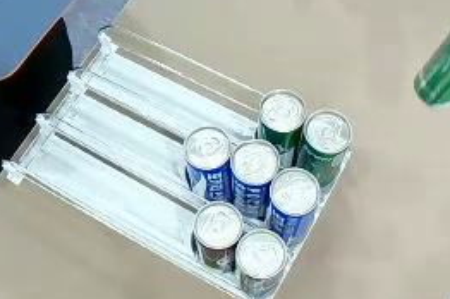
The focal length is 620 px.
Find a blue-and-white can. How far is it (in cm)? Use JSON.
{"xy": [206, 145], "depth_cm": 65.0}
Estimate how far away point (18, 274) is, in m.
0.764
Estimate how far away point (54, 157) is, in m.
0.816
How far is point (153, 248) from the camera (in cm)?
75.2
